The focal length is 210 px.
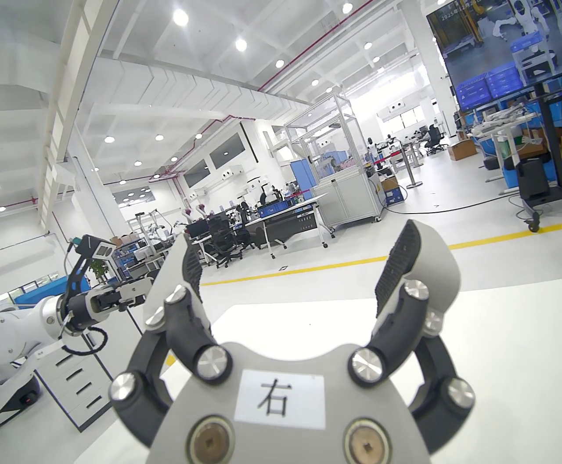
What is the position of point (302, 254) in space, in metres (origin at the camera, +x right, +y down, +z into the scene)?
(0.294, 0.624, 3.341)

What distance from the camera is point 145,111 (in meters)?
4.221

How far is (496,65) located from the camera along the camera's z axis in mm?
1426

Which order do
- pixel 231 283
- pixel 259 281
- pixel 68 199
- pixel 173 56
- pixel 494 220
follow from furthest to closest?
pixel 68 199
pixel 173 56
pixel 231 283
pixel 259 281
pixel 494 220

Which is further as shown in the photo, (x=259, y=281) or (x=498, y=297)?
(x=259, y=281)

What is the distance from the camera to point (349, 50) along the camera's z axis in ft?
17.963

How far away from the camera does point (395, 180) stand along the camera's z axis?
3.760 meters

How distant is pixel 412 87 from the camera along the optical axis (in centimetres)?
591.9

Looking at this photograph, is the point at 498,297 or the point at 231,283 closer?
the point at 498,297

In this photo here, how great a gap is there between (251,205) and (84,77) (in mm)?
3799

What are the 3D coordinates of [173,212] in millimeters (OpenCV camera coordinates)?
(-3612, -102, 6711)

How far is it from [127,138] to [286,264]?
5319mm

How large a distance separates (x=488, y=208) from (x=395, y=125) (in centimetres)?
525.5

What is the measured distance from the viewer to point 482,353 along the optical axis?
0.954 feet

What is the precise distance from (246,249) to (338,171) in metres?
3.191

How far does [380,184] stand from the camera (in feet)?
12.402

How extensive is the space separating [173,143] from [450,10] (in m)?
6.650

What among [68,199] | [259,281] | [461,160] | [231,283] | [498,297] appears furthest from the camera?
[68,199]

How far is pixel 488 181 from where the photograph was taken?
275.7 cm

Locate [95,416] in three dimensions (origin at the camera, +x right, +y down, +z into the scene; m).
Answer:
(-1.616, 1.722, 1.469)

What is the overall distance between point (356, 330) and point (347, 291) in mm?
1539

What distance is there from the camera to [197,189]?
6.465 meters
